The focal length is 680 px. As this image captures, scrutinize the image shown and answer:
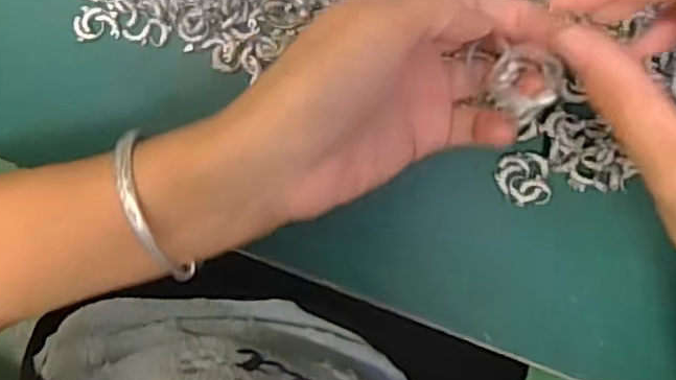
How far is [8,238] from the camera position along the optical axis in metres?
0.263

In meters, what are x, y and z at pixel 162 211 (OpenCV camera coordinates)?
(-0.064, 0.008, 0.240)

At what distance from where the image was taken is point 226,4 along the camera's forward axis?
30.3cm

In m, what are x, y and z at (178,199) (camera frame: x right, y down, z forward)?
(-0.058, 0.003, 0.238)

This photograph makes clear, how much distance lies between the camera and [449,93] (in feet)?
0.912

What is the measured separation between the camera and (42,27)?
314 mm

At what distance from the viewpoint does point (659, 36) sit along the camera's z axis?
25.5 cm

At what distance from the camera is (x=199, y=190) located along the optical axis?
23.5 centimetres

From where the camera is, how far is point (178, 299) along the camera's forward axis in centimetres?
45.6

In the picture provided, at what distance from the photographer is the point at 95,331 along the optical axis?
0.455 metres

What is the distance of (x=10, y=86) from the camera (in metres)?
0.318
